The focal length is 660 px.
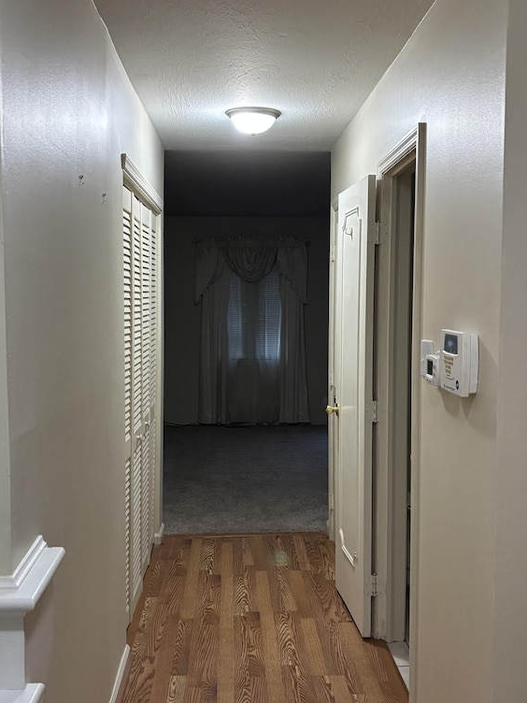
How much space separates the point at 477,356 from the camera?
175 centimetres

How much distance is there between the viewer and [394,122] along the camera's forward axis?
2.63 metres

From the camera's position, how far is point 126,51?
2.47 metres

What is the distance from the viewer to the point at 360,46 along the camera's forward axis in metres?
2.43

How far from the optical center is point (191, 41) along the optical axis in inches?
93.2

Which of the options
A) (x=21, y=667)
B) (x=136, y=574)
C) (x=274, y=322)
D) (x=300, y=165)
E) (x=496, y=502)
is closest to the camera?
(x=21, y=667)

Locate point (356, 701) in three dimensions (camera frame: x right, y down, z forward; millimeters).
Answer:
(357, 1347, 2582)

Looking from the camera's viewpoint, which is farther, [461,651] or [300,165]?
[300,165]

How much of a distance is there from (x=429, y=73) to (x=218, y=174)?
3160 mm

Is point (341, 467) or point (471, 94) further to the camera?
point (341, 467)

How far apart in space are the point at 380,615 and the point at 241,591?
841mm

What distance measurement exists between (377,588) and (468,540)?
1.39 meters

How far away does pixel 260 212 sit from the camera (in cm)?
765

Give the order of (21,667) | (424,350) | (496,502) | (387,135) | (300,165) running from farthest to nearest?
(300,165)
(387,135)
(424,350)
(496,502)
(21,667)

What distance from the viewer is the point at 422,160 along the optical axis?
2249mm

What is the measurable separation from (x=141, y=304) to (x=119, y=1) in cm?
168

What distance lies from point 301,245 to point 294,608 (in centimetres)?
528

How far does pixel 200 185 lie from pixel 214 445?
282 centimetres

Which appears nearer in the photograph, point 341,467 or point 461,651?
point 461,651

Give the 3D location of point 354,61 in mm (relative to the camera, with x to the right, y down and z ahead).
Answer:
(359, -1143, 2597)

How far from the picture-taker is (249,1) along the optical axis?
6.70 feet

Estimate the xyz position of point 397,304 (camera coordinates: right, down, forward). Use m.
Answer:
(0.60, -0.21, 2.99)

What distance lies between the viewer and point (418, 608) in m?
2.32
